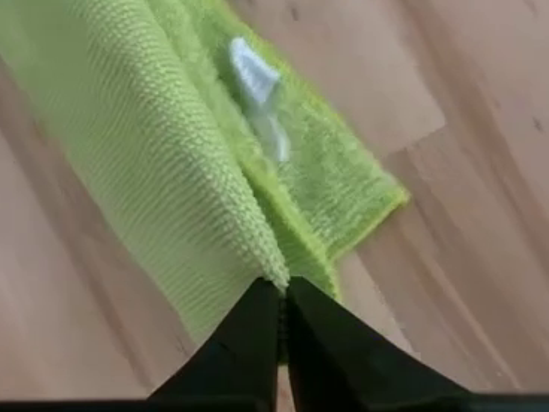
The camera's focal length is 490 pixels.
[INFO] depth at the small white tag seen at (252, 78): 159 mm.
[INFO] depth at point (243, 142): 156 mm.
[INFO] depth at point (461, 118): 151 mm.
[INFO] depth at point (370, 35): 156 mm.
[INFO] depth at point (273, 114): 159 mm.
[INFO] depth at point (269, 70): 158 mm.
